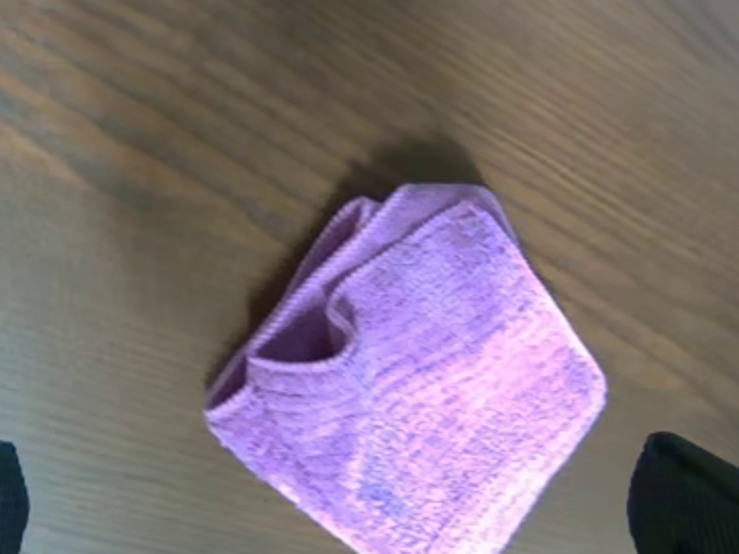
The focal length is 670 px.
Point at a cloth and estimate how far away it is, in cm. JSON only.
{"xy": [407, 397], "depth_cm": 26.3}
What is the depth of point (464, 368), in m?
0.26
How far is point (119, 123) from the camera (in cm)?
24.6
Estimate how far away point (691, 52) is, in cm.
37.0
